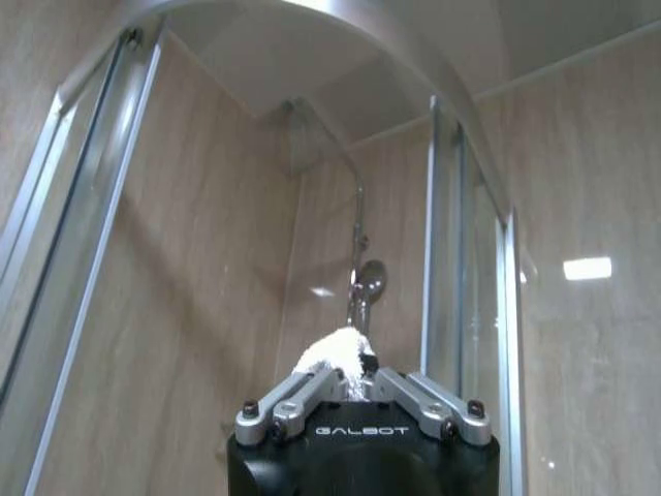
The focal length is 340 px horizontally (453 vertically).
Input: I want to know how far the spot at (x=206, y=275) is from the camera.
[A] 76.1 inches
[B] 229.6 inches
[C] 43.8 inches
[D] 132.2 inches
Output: [C] 43.8 inches
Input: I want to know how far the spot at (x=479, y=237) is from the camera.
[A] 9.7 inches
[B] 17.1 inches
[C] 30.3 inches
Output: [C] 30.3 inches
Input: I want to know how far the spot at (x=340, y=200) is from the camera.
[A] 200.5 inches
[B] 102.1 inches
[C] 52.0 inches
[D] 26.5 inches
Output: [C] 52.0 inches
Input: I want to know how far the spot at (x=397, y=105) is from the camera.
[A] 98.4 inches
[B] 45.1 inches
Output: [B] 45.1 inches
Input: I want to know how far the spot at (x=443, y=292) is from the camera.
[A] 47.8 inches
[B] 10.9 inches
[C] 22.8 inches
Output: [C] 22.8 inches
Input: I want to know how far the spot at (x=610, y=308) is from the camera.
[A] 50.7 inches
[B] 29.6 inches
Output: [B] 29.6 inches
